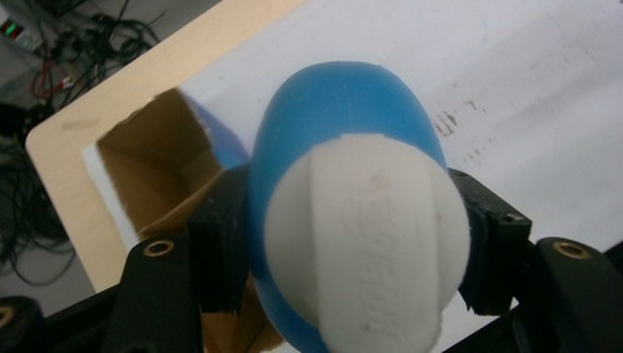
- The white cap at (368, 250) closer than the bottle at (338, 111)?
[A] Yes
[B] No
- A
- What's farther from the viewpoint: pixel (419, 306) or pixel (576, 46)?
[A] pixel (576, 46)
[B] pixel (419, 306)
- A
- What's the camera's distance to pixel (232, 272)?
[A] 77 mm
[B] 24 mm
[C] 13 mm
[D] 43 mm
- A
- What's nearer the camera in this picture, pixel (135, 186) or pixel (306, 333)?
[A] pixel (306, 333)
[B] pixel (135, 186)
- A
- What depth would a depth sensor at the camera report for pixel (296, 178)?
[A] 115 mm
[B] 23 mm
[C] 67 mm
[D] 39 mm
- C
